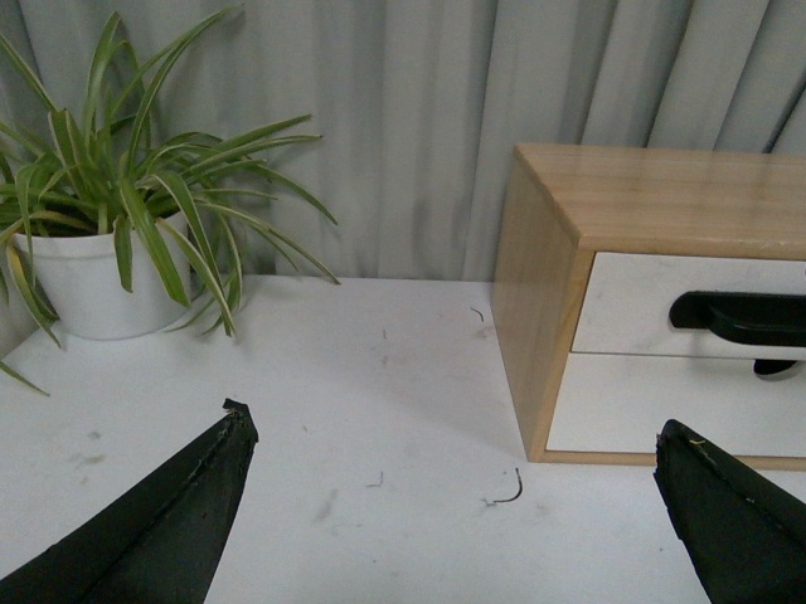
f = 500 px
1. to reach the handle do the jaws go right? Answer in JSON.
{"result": true}
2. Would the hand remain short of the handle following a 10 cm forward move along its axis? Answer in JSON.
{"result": true}
